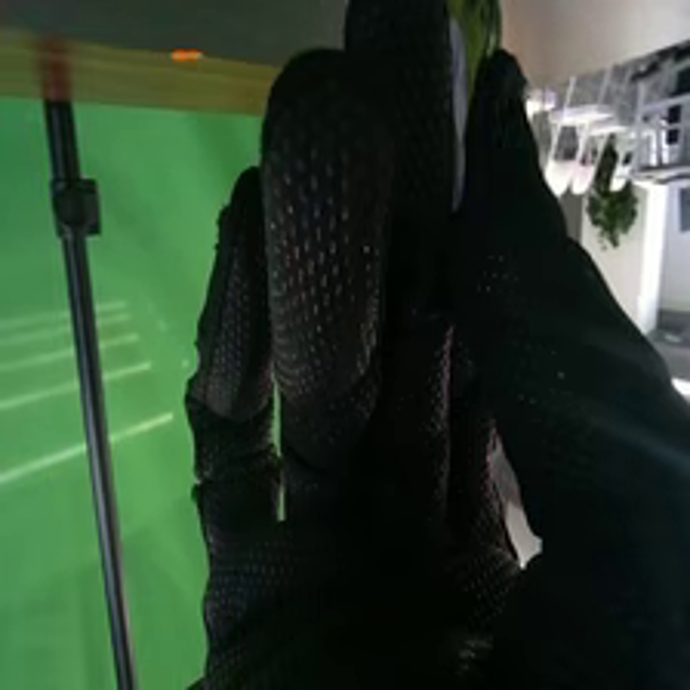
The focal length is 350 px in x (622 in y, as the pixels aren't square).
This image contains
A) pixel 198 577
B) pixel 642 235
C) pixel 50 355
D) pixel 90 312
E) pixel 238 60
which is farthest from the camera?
pixel 642 235

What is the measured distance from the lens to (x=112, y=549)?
1.237 ft

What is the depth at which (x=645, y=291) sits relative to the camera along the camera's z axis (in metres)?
4.51

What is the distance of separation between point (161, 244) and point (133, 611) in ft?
2.28

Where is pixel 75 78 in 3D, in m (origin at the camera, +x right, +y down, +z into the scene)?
(-0.214, -0.116, 0.270)

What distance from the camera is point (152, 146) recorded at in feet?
3.41

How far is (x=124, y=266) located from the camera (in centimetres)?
103.9

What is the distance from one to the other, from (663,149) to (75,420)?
11.683 feet

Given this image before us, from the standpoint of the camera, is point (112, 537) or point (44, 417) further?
point (44, 417)

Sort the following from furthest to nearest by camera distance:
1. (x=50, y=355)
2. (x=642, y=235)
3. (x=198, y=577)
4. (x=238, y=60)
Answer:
(x=642, y=235) → (x=198, y=577) → (x=50, y=355) → (x=238, y=60)

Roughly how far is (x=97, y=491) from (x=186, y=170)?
866 mm

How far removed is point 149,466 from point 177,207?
1.582 ft

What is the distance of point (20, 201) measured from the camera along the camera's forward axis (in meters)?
0.92

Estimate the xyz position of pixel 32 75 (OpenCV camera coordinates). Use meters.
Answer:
(-0.239, -0.114, 0.262)

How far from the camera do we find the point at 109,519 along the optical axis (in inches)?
14.72

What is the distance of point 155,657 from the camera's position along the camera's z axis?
120.0cm

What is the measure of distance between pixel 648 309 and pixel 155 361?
5.71 meters

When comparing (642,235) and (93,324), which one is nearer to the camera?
(93,324)

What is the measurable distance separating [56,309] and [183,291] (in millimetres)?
329

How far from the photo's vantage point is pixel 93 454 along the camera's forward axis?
36.1 centimetres

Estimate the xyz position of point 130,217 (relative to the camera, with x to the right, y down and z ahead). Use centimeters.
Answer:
(-65.1, -21.2, 103.3)

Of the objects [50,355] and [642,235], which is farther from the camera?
[642,235]

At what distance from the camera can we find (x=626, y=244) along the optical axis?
462.5cm
